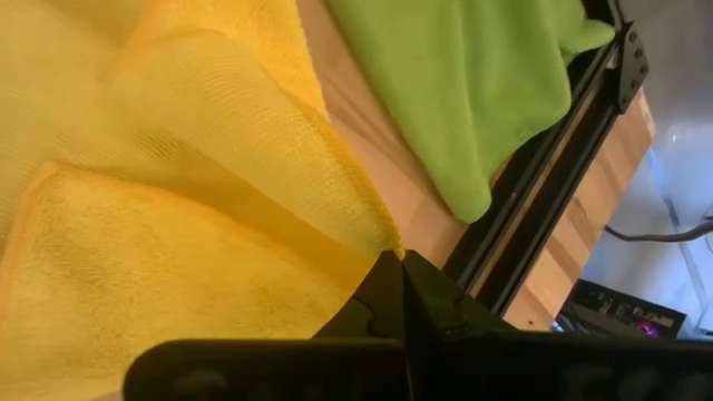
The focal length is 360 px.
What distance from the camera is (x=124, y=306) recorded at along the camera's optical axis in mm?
161

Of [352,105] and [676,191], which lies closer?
[352,105]

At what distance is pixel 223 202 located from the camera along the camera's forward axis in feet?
0.55

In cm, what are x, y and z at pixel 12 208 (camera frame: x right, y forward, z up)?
(-13.8, 14.3, -0.2)

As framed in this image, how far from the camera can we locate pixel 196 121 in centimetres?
14.4

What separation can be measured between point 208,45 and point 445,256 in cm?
22.0

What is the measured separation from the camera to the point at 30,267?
146 mm

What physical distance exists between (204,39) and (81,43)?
0.175 ft

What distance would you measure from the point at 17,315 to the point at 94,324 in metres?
0.03

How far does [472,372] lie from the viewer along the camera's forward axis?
0.05 metres

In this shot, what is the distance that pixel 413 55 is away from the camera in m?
0.23

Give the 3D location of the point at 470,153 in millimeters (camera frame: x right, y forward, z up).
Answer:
(80, 260, 36)

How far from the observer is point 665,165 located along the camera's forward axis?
7.753ft

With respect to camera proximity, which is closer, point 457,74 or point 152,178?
point 152,178

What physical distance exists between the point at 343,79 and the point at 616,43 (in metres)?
0.28

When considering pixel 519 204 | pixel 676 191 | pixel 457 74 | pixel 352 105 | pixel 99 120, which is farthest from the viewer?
pixel 676 191

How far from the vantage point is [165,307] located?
0.17 metres

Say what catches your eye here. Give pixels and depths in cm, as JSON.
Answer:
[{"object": "black frame rail", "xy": [535, 212], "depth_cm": 31.4}, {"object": "yellow towel", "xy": [368, 227], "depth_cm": 12.7}]
